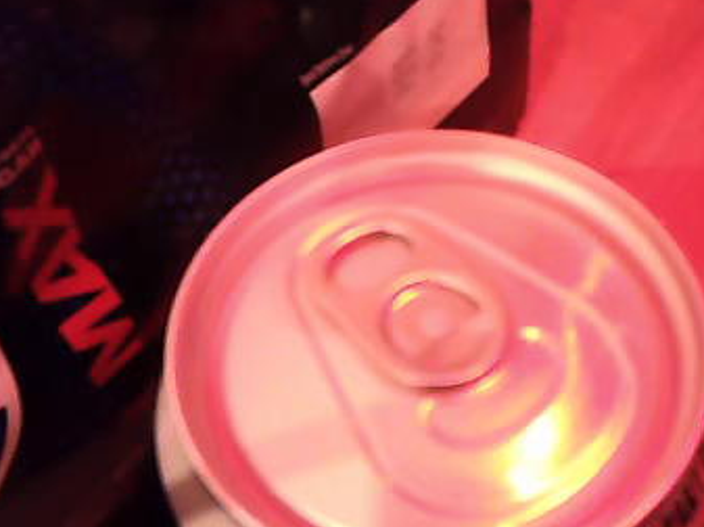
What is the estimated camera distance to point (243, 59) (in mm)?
167

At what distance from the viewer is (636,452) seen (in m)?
0.085

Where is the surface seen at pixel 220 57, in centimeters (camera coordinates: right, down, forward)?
(-2.3, -3.6, 16.3)

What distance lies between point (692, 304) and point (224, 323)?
0.048 m

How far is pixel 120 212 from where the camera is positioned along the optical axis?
158 millimetres

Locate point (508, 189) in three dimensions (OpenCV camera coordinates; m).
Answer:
(0.018, -0.008, 0.106)

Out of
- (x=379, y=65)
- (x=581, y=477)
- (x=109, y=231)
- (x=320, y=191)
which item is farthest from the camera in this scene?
(x=379, y=65)

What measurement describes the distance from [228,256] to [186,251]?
0.072m

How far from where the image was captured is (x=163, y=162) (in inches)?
6.35

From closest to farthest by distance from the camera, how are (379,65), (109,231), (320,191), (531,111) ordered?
(320,191) < (109,231) < (379,65) < (531,111)

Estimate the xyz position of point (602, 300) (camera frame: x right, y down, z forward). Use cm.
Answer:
(2.6, 0.4, 9.6)

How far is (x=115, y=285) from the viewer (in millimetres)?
164

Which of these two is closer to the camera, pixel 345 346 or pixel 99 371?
pixel 345 346

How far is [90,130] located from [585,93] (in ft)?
0.583

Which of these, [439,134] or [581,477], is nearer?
[581,477]

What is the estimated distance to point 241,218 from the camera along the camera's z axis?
10.6 centimetres

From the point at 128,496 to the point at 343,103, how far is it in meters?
0.105

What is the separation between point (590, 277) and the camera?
0.098 meters

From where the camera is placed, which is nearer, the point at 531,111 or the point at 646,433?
the point at 646,433

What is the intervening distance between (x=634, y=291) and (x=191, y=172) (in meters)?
0.093

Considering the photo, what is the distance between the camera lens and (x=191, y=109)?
0.532 feet

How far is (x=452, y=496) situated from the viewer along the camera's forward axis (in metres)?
0.084

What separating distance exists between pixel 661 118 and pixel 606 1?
0.059m
